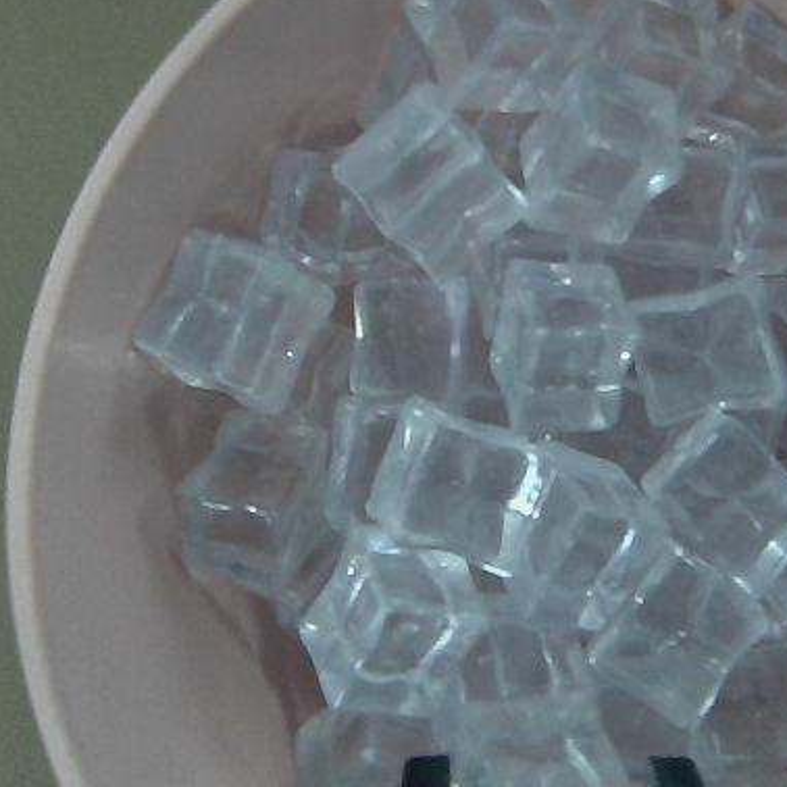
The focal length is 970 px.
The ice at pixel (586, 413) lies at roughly 16.7 centimeters from the camera.
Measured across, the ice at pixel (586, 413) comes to 2.4 centimeters.
